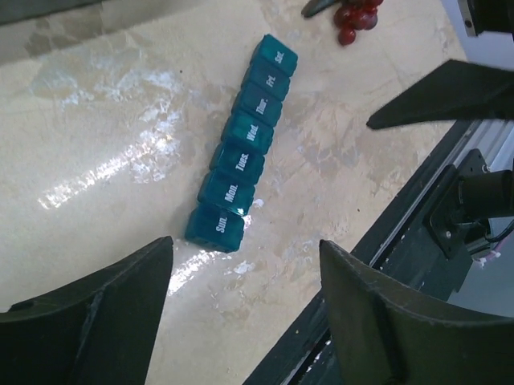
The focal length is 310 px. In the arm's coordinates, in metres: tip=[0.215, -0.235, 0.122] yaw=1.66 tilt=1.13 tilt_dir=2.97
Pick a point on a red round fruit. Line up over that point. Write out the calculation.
Red round fruit: pixel (347, 36)
Where the gripper would land: (180, 253)
Error right in the image ≈ 0.175 m
Error up in the image ≈ 0.253 m
Image right, in the arm's axes = (cos(yaw), sin(yaw)) = (cos(1.66), sin(1.66)) = (-0.089, 0.996)
Image up, in the arm's axes = (-sin(yaw), cos(yaw)) = (-0.996, -0.089)
Move = error right · image right + error up · image up = 0.175 · (-0.089, 0.996) + 0.253 · (-0.996, -0.089) = (-0.268, 0.152) m
New position = tip + move = (0.215, -0.235) + (-0.268, 0.152) = (-0.053, -0.083) m
Distance to move = √((-0.268)² + 0.152²) = 0.308 m
Already lined up (within 0.02 m)? 0.308 ≥ 0.02, so no
